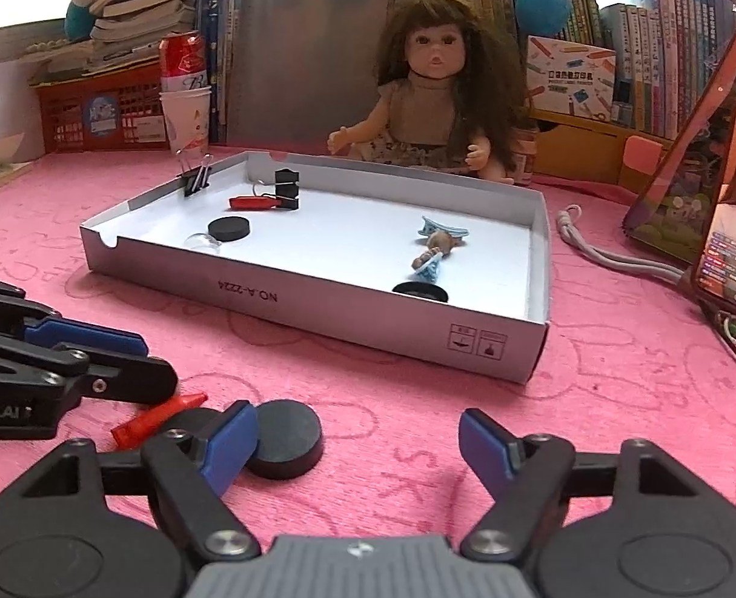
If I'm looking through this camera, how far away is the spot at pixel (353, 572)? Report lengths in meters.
Looks like 0.050 meters.
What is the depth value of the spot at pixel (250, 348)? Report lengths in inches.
9.0 inches, roughly.
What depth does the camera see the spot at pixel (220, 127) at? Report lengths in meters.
The depth is 0.615 meters.
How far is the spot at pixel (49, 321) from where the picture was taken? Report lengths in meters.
0.151 meters, roughly.
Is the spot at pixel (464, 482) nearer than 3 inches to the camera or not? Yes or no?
no
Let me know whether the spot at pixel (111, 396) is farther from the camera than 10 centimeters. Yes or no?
yes
